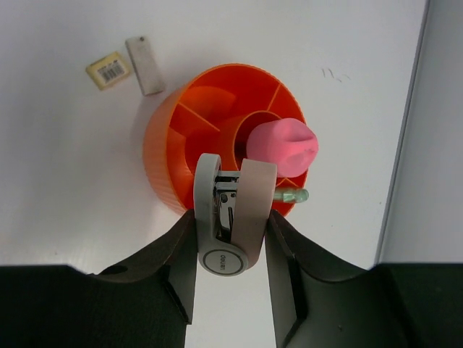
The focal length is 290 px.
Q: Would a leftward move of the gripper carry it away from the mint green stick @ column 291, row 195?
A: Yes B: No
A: A
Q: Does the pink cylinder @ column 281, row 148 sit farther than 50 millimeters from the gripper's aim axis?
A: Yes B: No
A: B
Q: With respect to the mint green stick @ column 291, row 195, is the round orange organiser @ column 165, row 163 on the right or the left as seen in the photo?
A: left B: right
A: A
